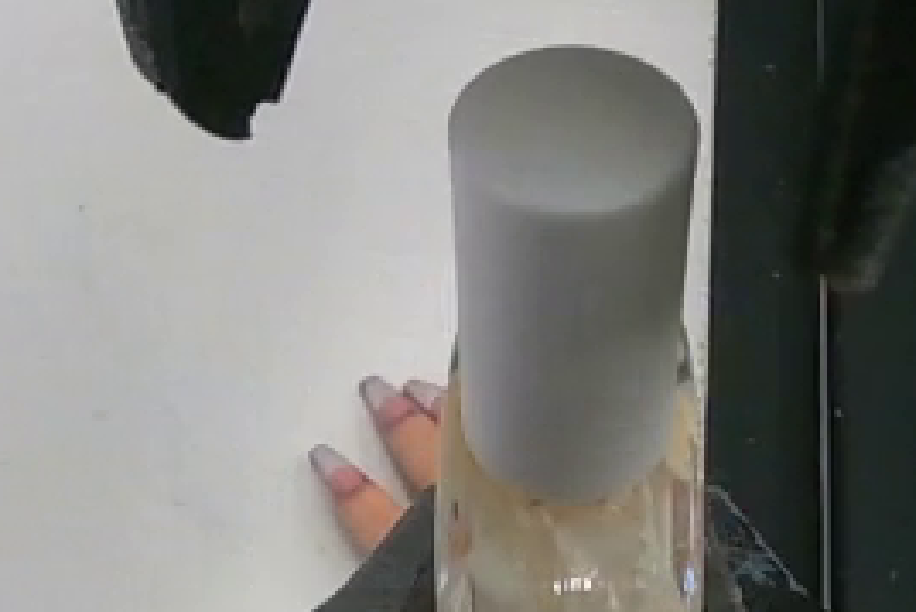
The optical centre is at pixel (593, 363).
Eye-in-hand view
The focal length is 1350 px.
Estimate where the bottle is relative to the camera in 3D, returning x, y, z in m with axes x right, y down, z forward.

-0.002, 0.013, 0.107

